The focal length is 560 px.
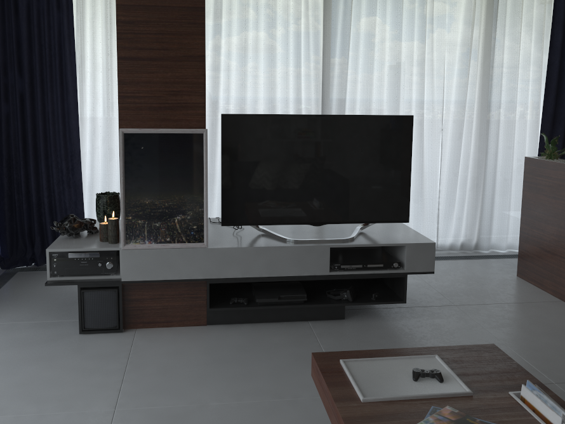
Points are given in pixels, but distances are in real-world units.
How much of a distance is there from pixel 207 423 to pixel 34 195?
284cm

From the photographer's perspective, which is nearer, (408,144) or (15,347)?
(15,347)

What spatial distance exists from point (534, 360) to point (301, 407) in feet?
4.50

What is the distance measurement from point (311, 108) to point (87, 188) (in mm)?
2028

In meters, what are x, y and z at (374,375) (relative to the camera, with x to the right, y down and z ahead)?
(0.35, 0.61, 2.17)

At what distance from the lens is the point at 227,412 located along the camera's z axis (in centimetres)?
254

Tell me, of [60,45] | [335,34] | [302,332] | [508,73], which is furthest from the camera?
[508,73]

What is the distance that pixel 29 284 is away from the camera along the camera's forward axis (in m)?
4.19

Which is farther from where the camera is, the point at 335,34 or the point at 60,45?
the point at 335,34

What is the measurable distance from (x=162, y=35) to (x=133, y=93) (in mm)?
369

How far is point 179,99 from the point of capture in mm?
3196

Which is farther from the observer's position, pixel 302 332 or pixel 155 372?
pixel 302 332

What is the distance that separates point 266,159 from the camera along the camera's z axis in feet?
11.4

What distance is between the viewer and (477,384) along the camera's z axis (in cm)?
212

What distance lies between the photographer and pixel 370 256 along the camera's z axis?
144 inches

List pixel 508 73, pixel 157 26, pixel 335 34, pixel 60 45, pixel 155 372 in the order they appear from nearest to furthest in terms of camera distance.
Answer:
1. pixel 155 372
2. pixel 157 26
3. pixel 60 45
4. pixel 335 34
5. pixel 508 73

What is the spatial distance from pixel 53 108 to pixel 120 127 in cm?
159

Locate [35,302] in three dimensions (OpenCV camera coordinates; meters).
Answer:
(-1.67, 0.61, 3.82)

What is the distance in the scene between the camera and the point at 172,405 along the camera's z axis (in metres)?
2.59

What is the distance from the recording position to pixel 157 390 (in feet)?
8.92

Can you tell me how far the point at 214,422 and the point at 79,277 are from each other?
134 centimetres

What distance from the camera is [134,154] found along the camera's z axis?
3.20 m

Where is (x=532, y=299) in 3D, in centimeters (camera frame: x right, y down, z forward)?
(176, 62, 404)
